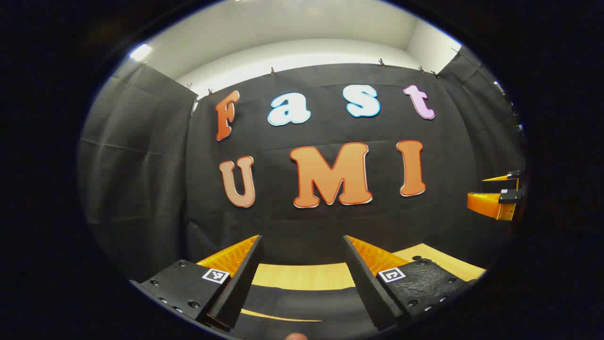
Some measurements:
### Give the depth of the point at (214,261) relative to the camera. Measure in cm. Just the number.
7.4

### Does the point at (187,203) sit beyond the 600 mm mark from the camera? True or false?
True

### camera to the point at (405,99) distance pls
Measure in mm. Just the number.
567

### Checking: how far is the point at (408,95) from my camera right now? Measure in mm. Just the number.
557

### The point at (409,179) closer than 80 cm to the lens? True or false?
True

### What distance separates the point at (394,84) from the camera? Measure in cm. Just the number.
59.2

